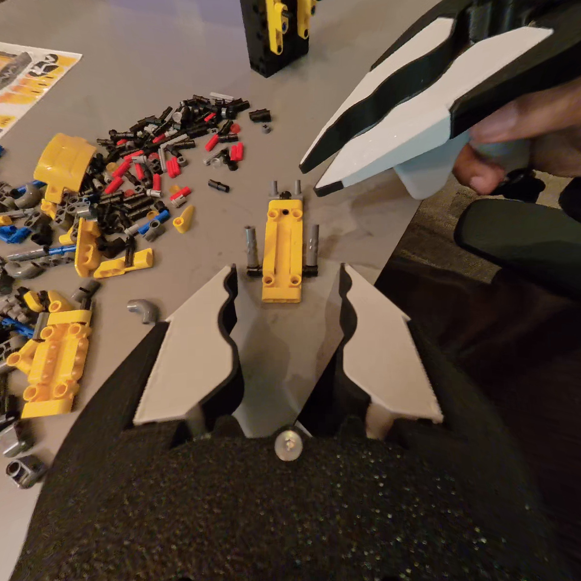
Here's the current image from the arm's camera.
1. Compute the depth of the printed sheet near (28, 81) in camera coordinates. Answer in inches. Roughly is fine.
About 10 in.
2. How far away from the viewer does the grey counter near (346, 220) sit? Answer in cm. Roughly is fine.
Depth: 17 cm.
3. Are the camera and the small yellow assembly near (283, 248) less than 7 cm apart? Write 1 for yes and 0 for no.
0
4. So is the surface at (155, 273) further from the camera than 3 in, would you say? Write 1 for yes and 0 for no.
1
